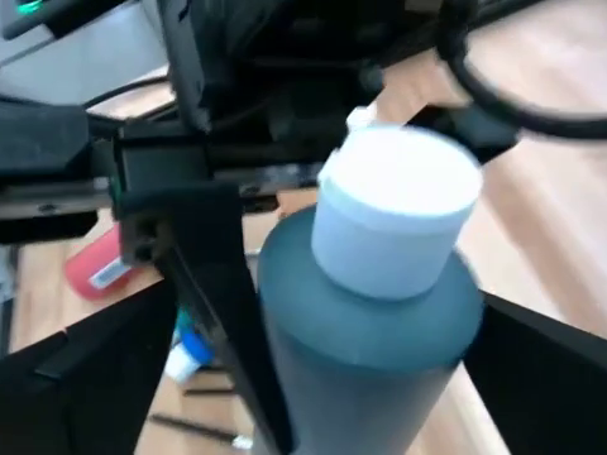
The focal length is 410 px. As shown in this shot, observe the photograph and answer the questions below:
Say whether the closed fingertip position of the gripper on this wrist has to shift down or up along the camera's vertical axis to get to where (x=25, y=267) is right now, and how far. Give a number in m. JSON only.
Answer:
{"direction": "down", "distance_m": 0.028}

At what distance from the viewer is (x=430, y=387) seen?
86 mm

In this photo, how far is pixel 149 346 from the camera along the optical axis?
8.6 centimetres

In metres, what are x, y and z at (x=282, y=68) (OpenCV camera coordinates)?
(-0.006, -0.043, 0.112)

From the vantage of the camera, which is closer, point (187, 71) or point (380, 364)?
point (380, 364)

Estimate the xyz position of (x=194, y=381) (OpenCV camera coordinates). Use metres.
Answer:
(-0.096, 0.135, 0.352)

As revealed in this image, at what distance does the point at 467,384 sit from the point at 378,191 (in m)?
0.29

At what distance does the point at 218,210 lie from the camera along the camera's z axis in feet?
0.34

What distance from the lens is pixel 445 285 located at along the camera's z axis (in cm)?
8.5

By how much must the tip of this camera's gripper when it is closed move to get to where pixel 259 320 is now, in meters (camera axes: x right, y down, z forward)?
(-0.015, 0.006, 0.001)

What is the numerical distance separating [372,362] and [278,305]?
0.067 feet

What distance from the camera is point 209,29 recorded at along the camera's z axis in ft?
0.37

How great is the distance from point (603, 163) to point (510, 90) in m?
0.11

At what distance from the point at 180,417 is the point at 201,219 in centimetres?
29.7

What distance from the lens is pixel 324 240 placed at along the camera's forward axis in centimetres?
7.7

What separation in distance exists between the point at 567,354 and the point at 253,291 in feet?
0.23

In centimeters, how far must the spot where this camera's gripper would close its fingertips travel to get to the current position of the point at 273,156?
4.9

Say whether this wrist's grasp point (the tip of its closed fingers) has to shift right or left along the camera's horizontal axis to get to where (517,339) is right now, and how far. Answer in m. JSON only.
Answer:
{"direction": "right", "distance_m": 0.039}

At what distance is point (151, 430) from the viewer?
34.0 cm

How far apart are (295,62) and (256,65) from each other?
11mm

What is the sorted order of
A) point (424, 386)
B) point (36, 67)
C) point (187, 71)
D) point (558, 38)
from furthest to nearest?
point (36, 67) → point (558, 38) → point (187, 71) → point (424, 386)

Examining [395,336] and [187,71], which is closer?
[395,336]

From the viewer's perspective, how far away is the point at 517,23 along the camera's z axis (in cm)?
46.4

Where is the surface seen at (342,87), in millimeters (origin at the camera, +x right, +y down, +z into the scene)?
(11, -42, 124)

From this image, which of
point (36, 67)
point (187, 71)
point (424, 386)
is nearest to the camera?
point (424, 386)

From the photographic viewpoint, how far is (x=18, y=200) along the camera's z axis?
10.0cm

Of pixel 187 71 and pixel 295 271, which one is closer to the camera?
pixel 295 271
